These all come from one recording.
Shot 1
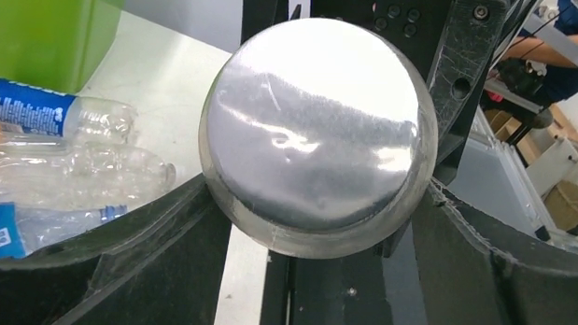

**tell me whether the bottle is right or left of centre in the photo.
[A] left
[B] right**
A

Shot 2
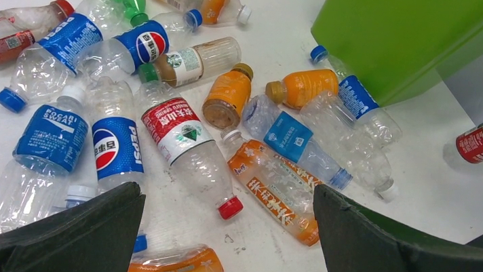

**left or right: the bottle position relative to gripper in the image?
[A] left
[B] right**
A

